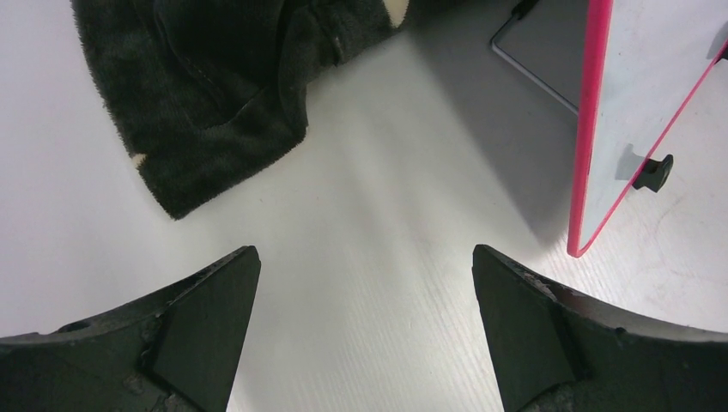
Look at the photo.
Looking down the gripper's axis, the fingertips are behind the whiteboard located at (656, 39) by 83 mm.
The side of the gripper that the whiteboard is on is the right.
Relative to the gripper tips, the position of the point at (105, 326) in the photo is lower.
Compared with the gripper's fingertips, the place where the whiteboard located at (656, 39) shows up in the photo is higher.
